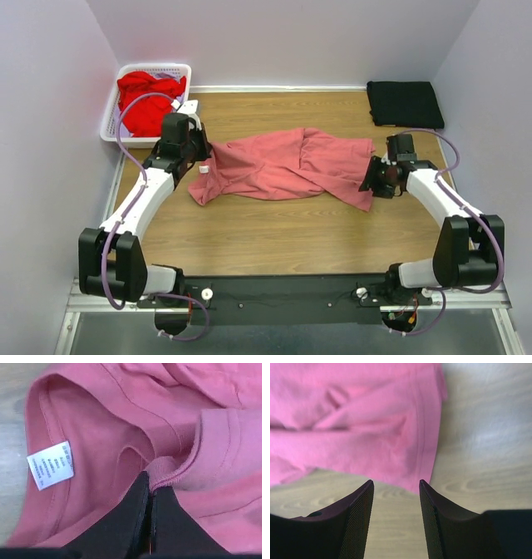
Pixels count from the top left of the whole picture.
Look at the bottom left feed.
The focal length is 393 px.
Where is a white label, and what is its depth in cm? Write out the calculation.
Position in the image: (48, 466)
Endpoints: (32, 473), (71, 458)
Size in pixels = √((71 − 32)² + (473 − 458)²) = 42 px
Physical size ≈ 2.9 cm
Depth = focal length × physical size / size in pixels = 393 × 2.9 / 42 = 27.1 cm
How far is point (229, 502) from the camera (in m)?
0.278
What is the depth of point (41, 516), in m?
0.277
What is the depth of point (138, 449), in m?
0.278
